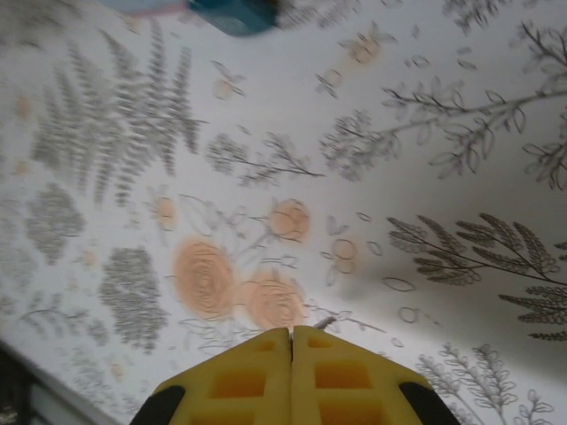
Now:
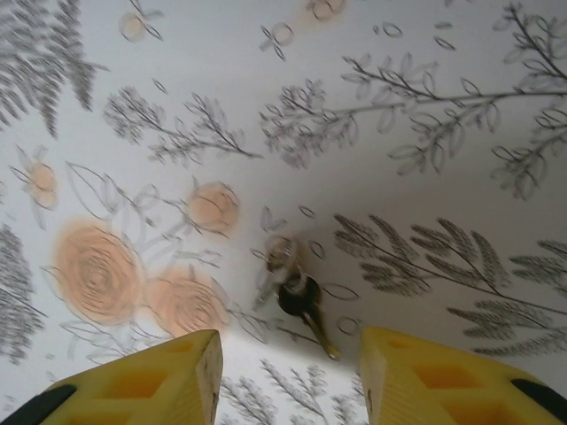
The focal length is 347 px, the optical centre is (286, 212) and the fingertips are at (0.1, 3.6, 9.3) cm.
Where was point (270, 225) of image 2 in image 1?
[335, 230]
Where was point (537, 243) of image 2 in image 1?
out of view
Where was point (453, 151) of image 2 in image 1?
[486, 154]
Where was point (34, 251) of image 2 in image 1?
[160, 264]
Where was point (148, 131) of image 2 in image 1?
[237, 165]
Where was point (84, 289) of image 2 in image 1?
[195, 293]
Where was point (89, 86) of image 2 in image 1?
[195, 136]
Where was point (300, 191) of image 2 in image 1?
[357, 200]
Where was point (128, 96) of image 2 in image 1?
[223, 140]
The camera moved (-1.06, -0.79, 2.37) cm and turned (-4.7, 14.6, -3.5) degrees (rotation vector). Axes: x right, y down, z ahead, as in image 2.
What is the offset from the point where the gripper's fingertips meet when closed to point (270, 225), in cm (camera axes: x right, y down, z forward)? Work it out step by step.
In image 1: (335, 230)
Lens distortion: small
Corrected for the turn = (335, 230) rotated by (4.7, -14.6, 3.5) degrees = (246, 202)
Disparity in x = 246 − 270 = -24 px
Pixels from centre = 246 − 286 = -40 px
Depth = (focal length × move right − pixels from centre × move ahead) ÷ disparity = (347 × (-1.06) − (-40) × 2.37) ÷ (-24) = (-367.82 − (-94.8)) ÷ (-24) = -273.02 ÷ (-24) = 11.4 cm
Right of the camera = (x − centre x) × depth ÷ focal length = (270 − 286) × 11.4 ÷ 347 = -0.5 cm
Down from the camera = (y − centre y) × depth ÷ focal length = (225 − 212) × 11.4 ÷ 347 = 0.4 cm
Offset = (right, down, depth) − fingertips = (-0.5, 0.4, 11.4) − (0.1, 3.6, 9.3) = (-0.6, -3.2, 2.1) cm
Is that point where the fingertips would close? no
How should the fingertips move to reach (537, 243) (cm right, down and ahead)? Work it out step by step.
In image 1: out of view, so can't triangulate
Depth ≈ 9.1 cm
Right of the camera = (x − centre x) × depth ÷ focal length = (537 − 286) × 9.1 ÷ 347 = 6.6 cm
Down from the camera = (y − centre y) × depth ÷ focal length = (243 − 212) × 9.1 ÷ 347 = 0.8 cm
Offset = (right, down, depth) − fingertips = (6.6, 0.8, 9.1) − (0.1, 3.6, 9.3) = (6.5, -2.8, -0.2) cm
Is that point where the fingertips would close? no
